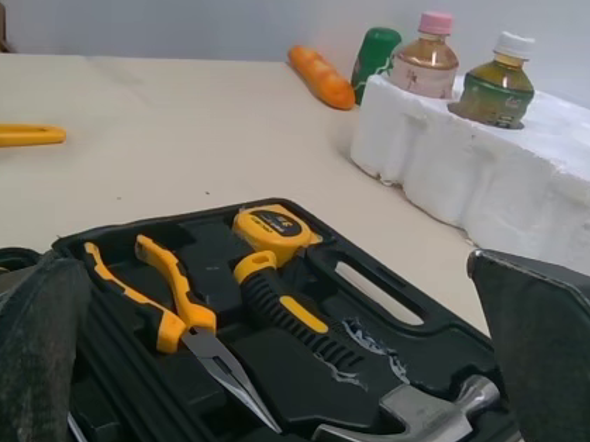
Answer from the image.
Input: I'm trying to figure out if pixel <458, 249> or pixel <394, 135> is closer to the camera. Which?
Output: pixel <458, 249>
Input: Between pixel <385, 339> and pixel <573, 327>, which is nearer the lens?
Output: pixel <573, 327>
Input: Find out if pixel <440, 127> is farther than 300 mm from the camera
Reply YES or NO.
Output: YES
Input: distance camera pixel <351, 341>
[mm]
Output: 297
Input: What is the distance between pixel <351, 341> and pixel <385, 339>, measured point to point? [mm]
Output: 23
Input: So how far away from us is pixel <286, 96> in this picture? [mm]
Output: 763
